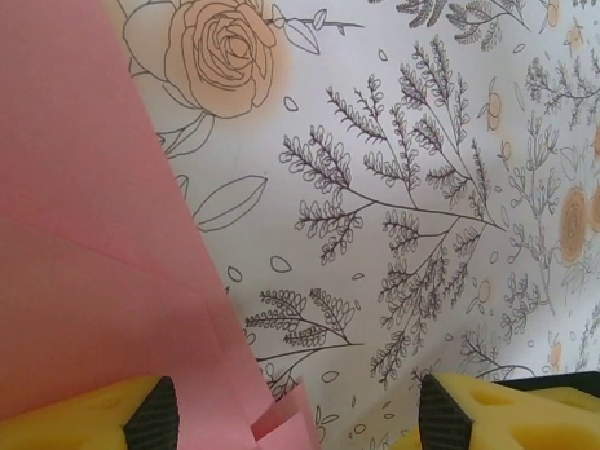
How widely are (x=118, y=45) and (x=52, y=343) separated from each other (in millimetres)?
51

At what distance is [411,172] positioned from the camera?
0.499ft

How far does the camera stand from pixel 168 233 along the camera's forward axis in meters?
0.093

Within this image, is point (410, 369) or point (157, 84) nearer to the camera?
point (157, 84)

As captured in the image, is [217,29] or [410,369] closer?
[217,29]

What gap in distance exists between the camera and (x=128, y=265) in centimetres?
8.8

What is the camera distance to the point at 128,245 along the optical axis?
0.088 metres

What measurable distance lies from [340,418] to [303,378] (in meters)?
0.022

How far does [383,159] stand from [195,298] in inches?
2.73

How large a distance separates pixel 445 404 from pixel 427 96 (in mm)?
101

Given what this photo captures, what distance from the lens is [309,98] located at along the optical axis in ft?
0.391

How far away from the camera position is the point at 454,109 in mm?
166

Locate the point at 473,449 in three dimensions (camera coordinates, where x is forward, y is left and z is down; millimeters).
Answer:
(69, -24, 30)

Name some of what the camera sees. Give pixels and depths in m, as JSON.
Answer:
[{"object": "paper", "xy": [26, 224], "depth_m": 0.076}]

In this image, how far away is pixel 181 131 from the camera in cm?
9.6

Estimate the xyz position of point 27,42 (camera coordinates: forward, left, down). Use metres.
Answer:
(0.073, 0.041, -0.027)

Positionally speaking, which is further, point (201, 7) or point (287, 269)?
point (287, 269)

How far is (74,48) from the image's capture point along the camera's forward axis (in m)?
0.078
